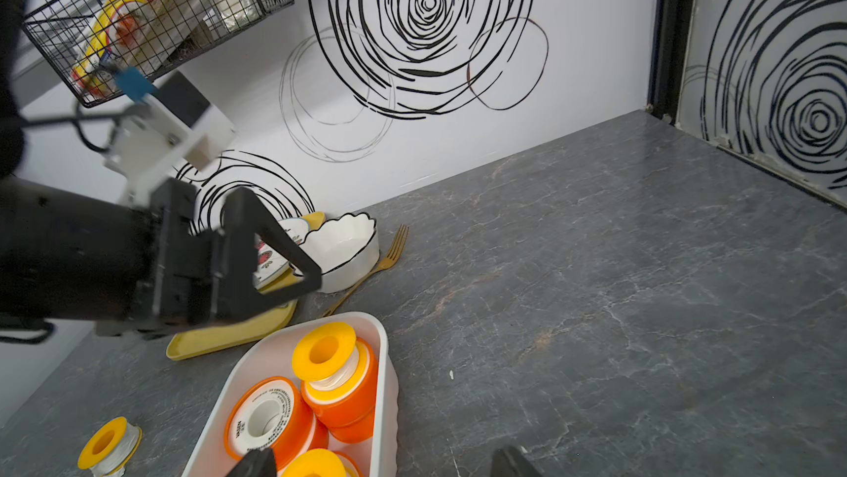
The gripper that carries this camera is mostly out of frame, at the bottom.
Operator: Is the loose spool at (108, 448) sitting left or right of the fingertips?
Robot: Left.
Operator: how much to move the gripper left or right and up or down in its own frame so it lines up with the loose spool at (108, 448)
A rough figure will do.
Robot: Left 31 centimeters and down 24 centimeters.
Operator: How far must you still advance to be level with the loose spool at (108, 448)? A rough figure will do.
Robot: 19 centimeters.
